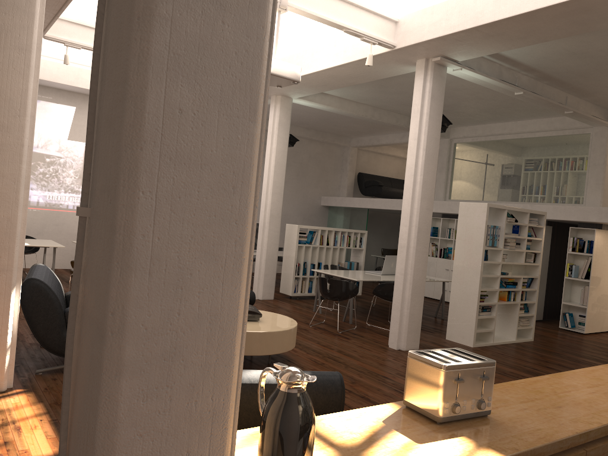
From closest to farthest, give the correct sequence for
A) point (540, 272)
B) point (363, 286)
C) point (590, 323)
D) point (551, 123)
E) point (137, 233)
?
point (137, 233)
point (540, 272)
point (590, 323)
point (551, 123)
point (363, 286)

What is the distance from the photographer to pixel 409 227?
9.01 m

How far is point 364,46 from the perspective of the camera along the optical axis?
919cm

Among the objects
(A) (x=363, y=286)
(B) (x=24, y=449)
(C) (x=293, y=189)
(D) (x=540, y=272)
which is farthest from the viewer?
(C) (x=293, y=189)

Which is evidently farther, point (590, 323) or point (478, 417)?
point (590, 323)

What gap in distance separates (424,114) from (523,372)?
14.7ft

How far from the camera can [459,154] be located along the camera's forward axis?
53.6ft

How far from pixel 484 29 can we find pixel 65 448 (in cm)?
756

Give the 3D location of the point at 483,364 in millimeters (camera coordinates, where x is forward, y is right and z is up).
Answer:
(2676, 910, -693)

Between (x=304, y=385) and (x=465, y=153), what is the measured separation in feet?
50.5

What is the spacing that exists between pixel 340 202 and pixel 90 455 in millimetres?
17926

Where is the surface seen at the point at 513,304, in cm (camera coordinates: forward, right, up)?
(1071, 427, -155)

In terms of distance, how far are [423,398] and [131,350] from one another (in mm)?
1719

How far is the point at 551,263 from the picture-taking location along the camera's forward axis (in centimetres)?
1386

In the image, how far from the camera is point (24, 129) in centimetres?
542

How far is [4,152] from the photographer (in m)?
5.33

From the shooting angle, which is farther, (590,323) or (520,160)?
(520,160)

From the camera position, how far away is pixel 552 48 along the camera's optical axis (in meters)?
8.85

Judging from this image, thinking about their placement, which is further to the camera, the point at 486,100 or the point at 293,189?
the point at 293,189

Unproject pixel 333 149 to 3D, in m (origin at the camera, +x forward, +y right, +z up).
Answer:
(20.32, 1.16, 3.01)

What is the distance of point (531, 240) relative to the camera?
10847mm

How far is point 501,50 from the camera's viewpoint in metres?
8.23

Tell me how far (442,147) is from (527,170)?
299 cm
